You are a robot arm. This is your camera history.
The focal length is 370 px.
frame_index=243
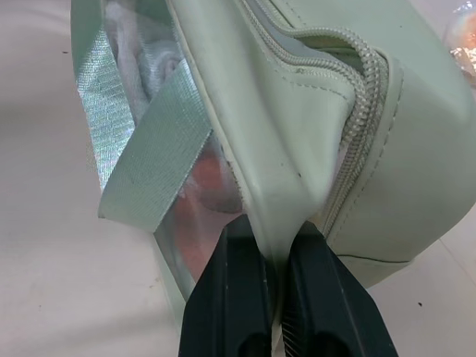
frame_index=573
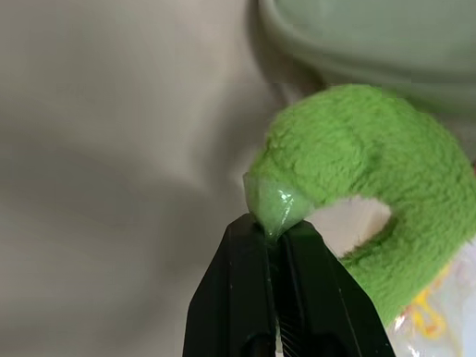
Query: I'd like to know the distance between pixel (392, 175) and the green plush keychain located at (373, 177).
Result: 0.4 centimetres
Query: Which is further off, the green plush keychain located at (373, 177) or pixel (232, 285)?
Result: The green plush keychain located at (373, 177)
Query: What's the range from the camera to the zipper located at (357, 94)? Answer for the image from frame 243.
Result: 8.3 centimetres
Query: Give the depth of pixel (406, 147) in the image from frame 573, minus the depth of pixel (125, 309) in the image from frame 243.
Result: -10.8 centimetres
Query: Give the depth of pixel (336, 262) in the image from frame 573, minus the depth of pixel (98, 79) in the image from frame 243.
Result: -9.5 centimetres
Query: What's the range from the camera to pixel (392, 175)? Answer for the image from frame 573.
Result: 8.5 centimetres
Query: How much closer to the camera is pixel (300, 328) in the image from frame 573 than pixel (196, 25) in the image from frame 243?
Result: 2.6 centimetres
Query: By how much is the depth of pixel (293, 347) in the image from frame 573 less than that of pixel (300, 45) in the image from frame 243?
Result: 2.7 centimetres
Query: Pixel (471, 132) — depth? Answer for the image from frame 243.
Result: 9.7 centimetres
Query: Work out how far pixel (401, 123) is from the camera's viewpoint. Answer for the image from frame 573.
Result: 8.4 centimetres
